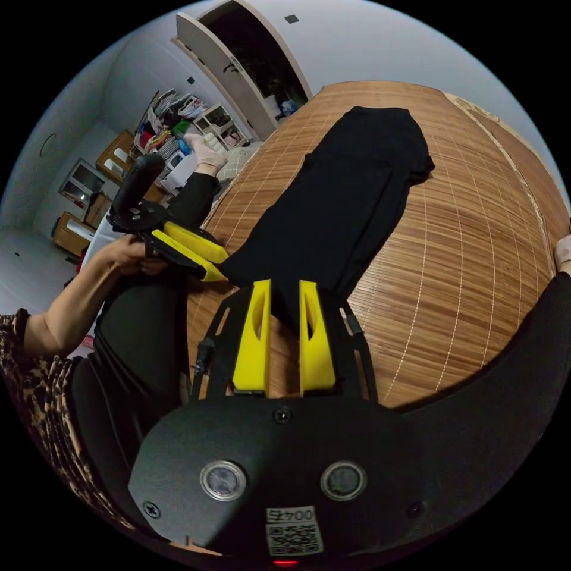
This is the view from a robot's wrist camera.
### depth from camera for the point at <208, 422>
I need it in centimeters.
About 4 centimeters

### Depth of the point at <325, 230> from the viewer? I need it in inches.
About 8 inches

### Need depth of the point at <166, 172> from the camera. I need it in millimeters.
About 1408 millimeters

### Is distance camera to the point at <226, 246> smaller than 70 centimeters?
Yes

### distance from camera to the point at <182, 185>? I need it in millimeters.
About 1586 millimeters

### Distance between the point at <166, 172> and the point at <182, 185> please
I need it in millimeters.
About 292 millimeters

